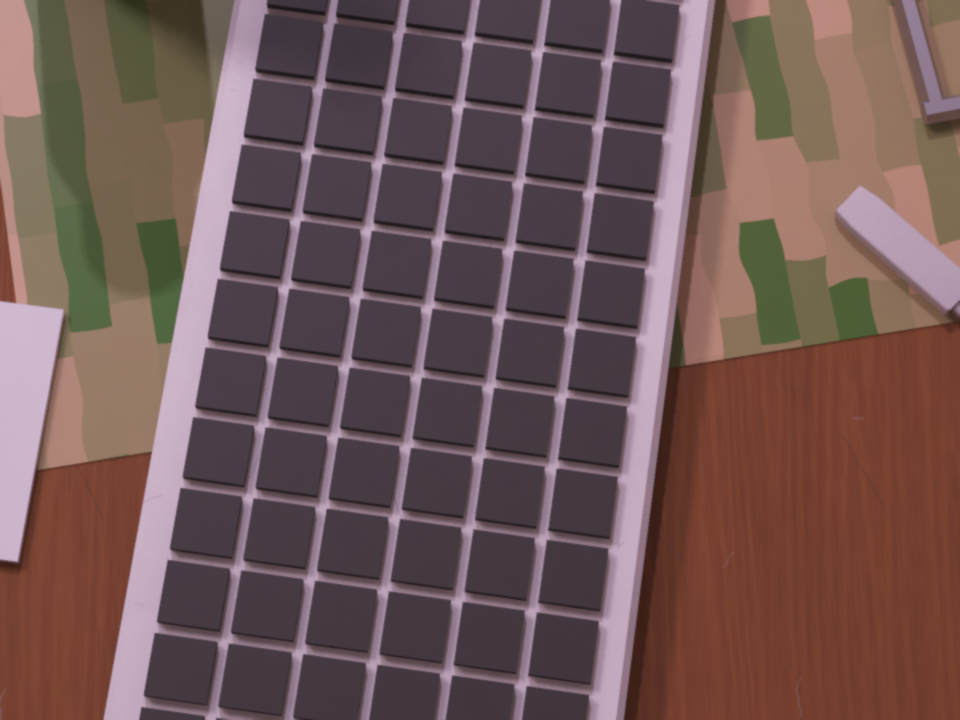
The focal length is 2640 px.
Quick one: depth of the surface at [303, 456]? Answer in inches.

In camera coordinates, the surface at [303, 456] has a depth of 26.8 inches.

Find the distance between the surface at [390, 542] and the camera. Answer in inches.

The surface at [390, 542] appears at a camera distance of 26.7 inches.

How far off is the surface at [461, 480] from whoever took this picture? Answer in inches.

The range from the camera to the surface at [461, 480] is 26.7 inches.

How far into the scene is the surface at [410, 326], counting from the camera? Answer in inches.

The distance from the camera to the surface at [410, 326] is 27.2 inches.

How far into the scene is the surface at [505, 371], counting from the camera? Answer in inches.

From the viewpoint of this photo, the surface at [505, 371] is 27.0 inches away.

